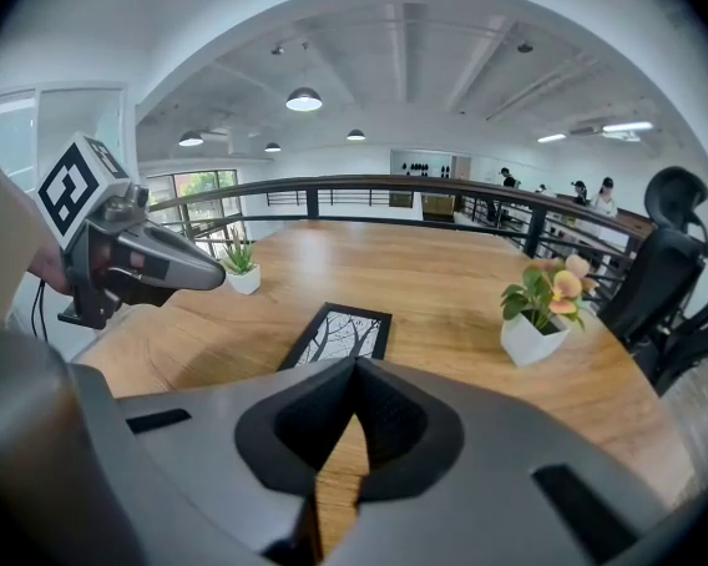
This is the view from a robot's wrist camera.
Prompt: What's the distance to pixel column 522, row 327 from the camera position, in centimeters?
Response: 18.7 cm.

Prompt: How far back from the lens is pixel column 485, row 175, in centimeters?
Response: 452.3 cm.

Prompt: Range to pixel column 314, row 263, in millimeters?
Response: 467 mm.

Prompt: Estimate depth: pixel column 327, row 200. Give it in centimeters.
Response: 596.4 cm.

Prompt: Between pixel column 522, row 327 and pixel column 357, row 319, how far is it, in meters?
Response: 0.226 m.

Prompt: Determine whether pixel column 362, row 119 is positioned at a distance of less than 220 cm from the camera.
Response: No.

